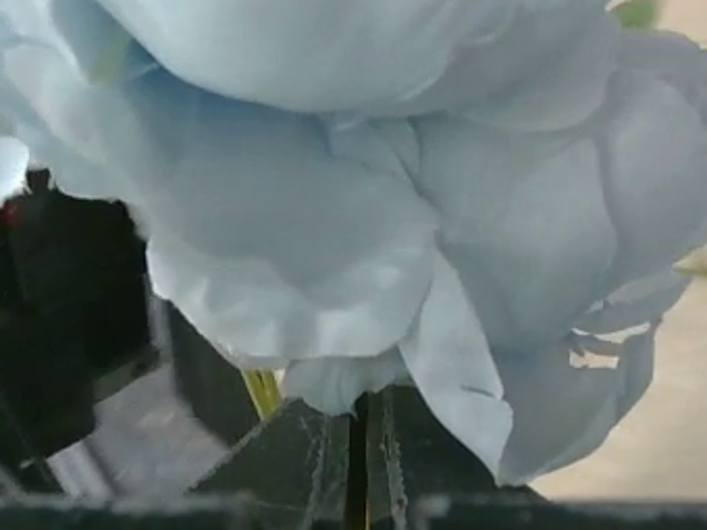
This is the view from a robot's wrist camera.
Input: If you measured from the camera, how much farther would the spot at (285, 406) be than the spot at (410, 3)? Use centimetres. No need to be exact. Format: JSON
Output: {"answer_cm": 4}
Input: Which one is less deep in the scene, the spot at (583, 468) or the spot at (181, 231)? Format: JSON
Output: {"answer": "spot at (181, 231)"}
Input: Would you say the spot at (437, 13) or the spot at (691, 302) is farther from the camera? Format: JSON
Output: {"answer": "spot at (691, 302)"}
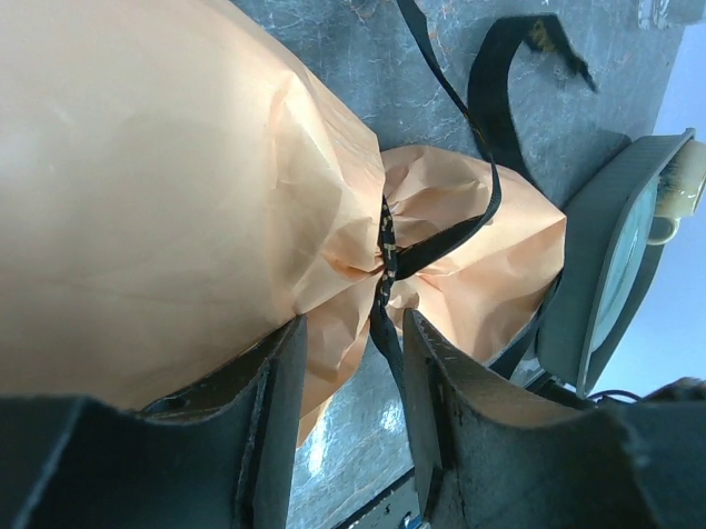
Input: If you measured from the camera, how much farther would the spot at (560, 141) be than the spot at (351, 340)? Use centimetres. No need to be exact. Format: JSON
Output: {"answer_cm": 23}
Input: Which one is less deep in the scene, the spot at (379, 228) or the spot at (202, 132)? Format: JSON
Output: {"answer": "spot at (202, 132)"}
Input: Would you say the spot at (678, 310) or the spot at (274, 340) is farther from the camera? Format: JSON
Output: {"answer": "spot at (678, 310)"}
